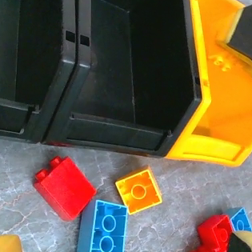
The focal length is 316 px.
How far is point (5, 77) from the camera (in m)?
0.244
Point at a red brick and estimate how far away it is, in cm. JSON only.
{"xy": [65, 187], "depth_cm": 23.9}
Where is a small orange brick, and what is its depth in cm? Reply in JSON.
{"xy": [138, 190], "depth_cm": 27.9}
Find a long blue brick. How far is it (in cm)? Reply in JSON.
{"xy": [101, 244], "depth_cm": 24.6}
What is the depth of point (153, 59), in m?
0.307
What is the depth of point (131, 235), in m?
0.284
